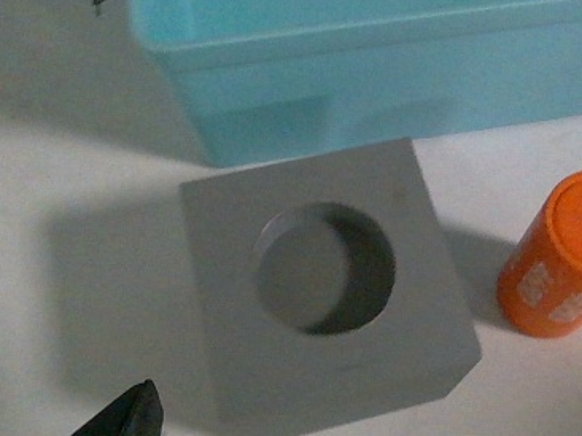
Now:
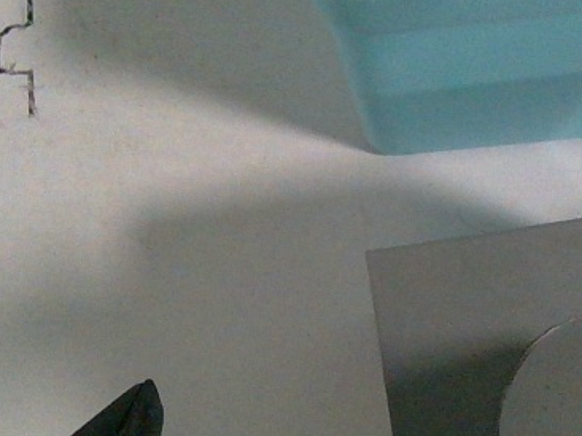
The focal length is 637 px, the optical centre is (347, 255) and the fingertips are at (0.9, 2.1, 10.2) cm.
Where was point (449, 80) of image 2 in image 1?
[237, 104]
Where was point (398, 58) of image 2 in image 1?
[201, 88]
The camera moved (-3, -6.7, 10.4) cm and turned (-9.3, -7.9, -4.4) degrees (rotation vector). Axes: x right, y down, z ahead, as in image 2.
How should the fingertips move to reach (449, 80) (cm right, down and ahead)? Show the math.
Same point in image 1: (237, 104)
Lens distortion: small
Corrected for the turn = (237, 104) rotated by (9.3, 7.9, 4.4) degrees = (339, -13)
Shift in x = 339 − 449 = -110 px
Pixels from centre = 339 − 347 = -8 px
Depth = (focal length × move right − pixels from centre × move ahead) / shift = (637 × (-3) − (-8) × 10.4) / (-110) = (-1911 − (-83.2)) / (-110) = -1827.8 / (-110) = 16.6 cm
Right of the camera = (x − centre x) × depth / focal length = (449 − 347) × 16.6 / 637 = 2.7 cm
Down from the camera = (y − centre y) × depth / focal length = (80 − 255) × 16.6 / 637 = -4.6 cm
Offset = (right, down, depth) − fingertips = (2.7, -4.6, 16.6) − (0.9, 2.1, 10.2) = (1.8, -6.7, 6.4) cm
If I closed now, would that point be between the fingertips? no
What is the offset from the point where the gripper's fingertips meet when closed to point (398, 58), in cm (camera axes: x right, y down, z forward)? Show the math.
Same point in image 1: (201, 88)
Lens distortion: small
Corrected for the turn = (201, 88) rotated by (9.3, 7.9, 4.4) degrees = (303, -32)
Shift in x = 303 − 398 = -95 px
Pixels from centre = 303 − 347 = -44 px
Depth = (focal length × move right − pixels from centre × move ahead) / shift = (637 × (-3) − (-44) × 10.4) / (-95) = (-1911 − (-457.6)) / (-95) = -1453.4 / (-95) = 15.3 cm
Right of the camera = (x − centre x) × depth / focal length = (398 − 347) × 15.3 / 637 = 1.2 cm
Down from the camera = (y − centre y) × depth / focal length = (58 − 255) × 15.3 / 637 = -4.7 cm
Offset = (right, down, depth) − fingertips = (1.2, -4.7, 15.3) − (0.9, 2.1, 10.2) = (0.3, -6.8, 5.1) cm
If I closed now, would that point be between the fingertips? no
